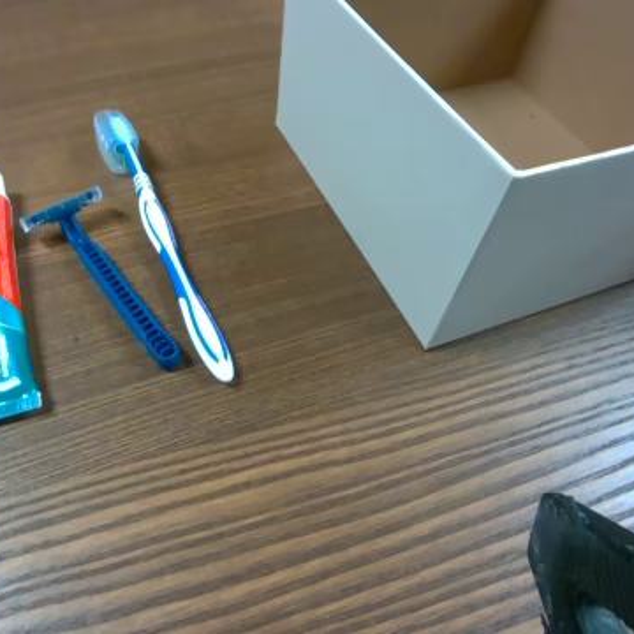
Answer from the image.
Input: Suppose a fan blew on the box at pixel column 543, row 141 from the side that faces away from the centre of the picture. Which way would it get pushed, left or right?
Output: left
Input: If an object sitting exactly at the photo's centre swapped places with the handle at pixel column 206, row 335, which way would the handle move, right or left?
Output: right
